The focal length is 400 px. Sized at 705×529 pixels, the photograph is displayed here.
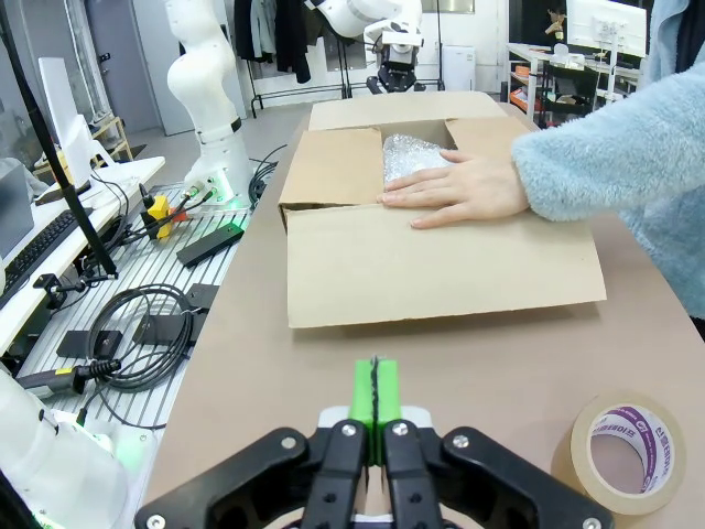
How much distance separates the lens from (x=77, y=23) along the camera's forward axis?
7.835 ft

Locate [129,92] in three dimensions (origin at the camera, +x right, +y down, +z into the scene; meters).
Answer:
(-2.920, -2.369, 4.152)

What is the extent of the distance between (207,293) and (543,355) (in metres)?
0.565

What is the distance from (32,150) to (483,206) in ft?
11.820

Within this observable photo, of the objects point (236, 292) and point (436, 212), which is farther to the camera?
point (236, 292)

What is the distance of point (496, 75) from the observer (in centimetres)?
382.5

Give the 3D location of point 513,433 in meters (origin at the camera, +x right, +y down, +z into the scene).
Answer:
(0.138, 0.138, 0.301)

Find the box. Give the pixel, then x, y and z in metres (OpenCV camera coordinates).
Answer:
(441, 252), at (0.086, -0.021, 0.381)

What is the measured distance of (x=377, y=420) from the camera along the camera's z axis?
12.0 cm

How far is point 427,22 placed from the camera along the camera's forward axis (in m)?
3.489

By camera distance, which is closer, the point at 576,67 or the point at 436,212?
the point at 436,212

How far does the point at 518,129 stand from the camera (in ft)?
1.791

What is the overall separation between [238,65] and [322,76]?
0.921 meters

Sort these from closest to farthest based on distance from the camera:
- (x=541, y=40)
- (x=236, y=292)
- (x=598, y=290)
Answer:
(x=598, y=290) → (x=236, y=292) → (x=541, y=40)

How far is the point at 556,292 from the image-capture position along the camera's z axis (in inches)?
14.10

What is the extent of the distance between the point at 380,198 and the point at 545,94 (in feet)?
9.511

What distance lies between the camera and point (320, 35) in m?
3.508

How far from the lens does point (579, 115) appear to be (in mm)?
2510
